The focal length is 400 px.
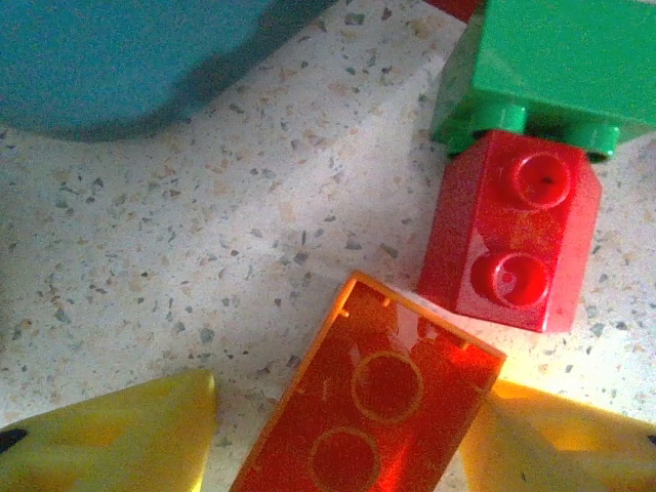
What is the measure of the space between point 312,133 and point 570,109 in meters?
0.053

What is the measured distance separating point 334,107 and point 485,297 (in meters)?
0.057

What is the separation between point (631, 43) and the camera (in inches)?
2.46

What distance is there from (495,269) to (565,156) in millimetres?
22

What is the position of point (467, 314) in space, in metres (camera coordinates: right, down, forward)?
(0.023, 0.011, 0.066)

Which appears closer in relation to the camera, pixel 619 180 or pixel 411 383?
pixel 411 383

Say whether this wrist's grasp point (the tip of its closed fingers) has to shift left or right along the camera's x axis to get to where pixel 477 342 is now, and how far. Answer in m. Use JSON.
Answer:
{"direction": "right", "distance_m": 0.025}

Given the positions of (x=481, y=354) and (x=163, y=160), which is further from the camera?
(x=163, y=160)

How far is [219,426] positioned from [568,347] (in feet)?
0.277

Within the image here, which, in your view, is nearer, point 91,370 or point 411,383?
point 411,383

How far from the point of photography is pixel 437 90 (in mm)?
95

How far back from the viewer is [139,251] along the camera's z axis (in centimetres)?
9.6

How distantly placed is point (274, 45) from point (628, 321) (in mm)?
102

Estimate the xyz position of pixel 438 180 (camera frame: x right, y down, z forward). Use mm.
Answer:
(26, -15, 94)

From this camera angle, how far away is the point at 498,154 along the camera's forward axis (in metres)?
0.065

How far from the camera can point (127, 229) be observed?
96 mm

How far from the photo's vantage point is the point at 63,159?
0.096 m

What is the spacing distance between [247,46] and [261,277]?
0.049 m

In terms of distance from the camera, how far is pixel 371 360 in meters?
0.073

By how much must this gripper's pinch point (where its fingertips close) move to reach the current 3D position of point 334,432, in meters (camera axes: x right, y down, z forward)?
(0.000, -0.001, -0.021)

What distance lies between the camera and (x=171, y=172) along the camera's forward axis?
9.6 centimetres

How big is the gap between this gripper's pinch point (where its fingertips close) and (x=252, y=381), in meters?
0.019

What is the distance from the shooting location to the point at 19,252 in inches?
3.79

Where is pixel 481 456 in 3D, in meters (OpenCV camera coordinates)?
(0.030, 0.041, 0.077)
